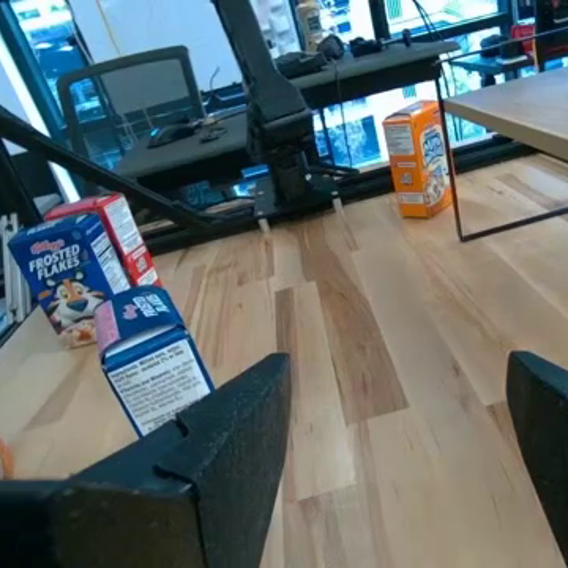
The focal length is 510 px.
Can you estimate how long the orange box at pixel (412, 127) is (m)?
~0.129m
Across, is the orange box at pixel (412, 127) bigger than 0.05m? (Y/N)
Y
Estimate, in the real 3D scene, the distance from the orange box at pixel (412, 127) to the blue cereal box at pixel (152, 363). In m, please.
~0.430m
Hey, which is nearer the camera, the blue cereal box at pixel (152, 363) or the orange box at pixel (412, 127)?
the blue cereal box
